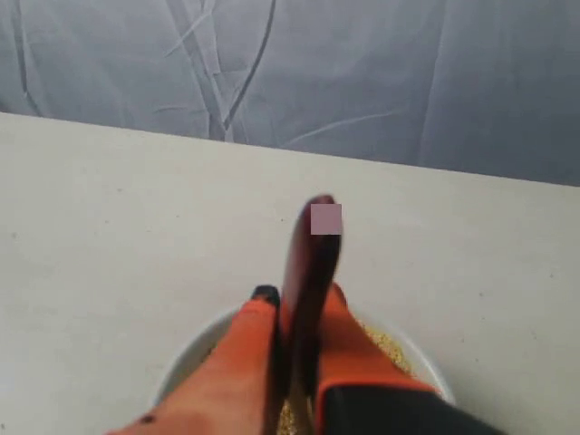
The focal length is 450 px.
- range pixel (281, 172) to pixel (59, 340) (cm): 20.3
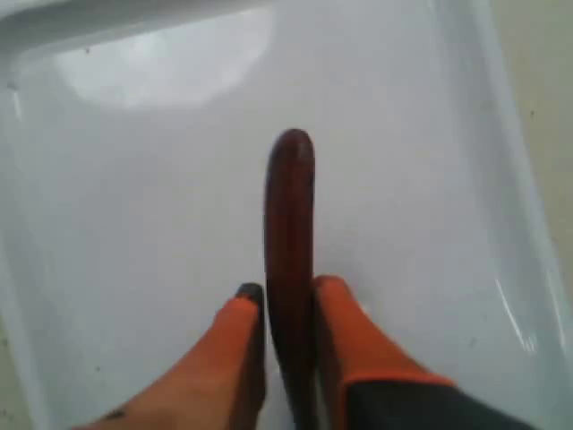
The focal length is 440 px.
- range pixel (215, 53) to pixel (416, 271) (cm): 11.3
